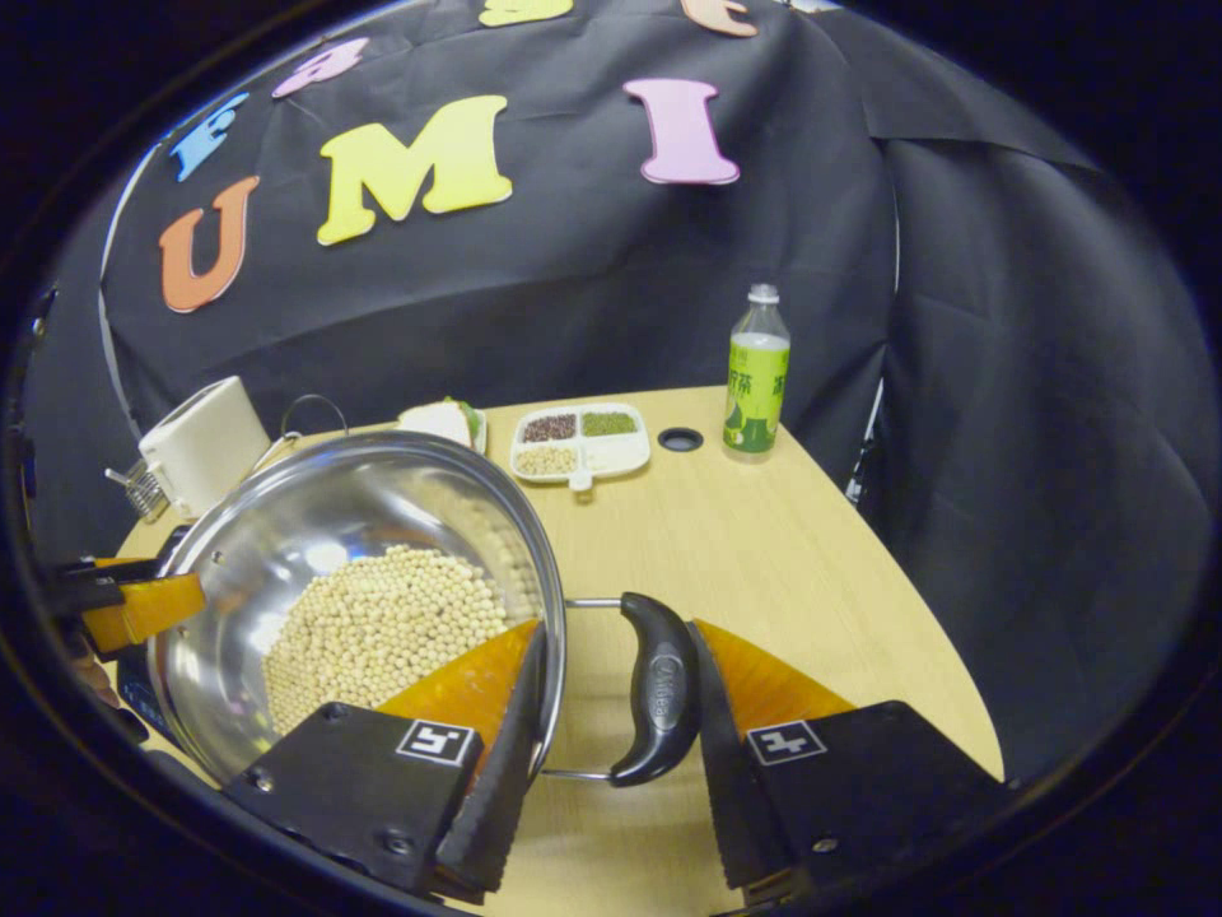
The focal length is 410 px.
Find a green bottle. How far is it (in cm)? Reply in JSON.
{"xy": [756, 367], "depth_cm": 37.0}
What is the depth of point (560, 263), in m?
0.588
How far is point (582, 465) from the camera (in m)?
0.428
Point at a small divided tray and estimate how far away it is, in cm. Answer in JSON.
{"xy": [570, 456], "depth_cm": 45.0}
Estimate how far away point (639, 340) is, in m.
0.689
